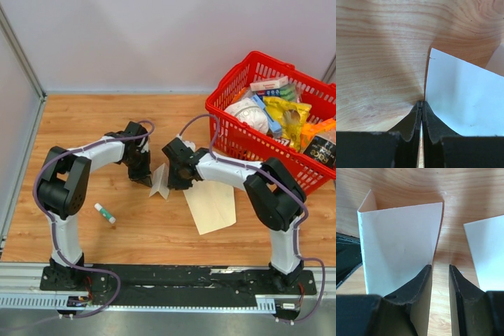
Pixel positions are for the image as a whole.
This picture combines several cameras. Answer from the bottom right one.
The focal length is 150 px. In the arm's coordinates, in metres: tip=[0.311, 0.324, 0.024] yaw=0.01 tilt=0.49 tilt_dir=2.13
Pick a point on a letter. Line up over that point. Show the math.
Letter: at (398, 248)
Going straight down, the gripper lands at: (436, 264)
Offset right in the image: about -0.028 m
Offset up in the image: about 0.026 m
Image right, in the arm's axes = (cos(yaw), sin(yaw)) = (cos(0.01), sin(0.01)) = (1.000, 0.010)
Image up, in the arm's axes = (-sin(yaw), cos(yaw)) = (-0.010, 1.000)
Move = offset right * image right + offset up * image up = -0.028 * (1.000, 0.010) + 0.026 * (-0.010, 1.000) = (-0.028, 0.026) m
New position = tip + move = (0.311, 0.324) + (-0.028, 0.026) = (0.283, 0.350) m
Distance to move = sqrt((-0.028)^2 + 0.026^2) = 0.038 m
Lined up already (within 0.02 m)? 0.038 >= 0.02, so no
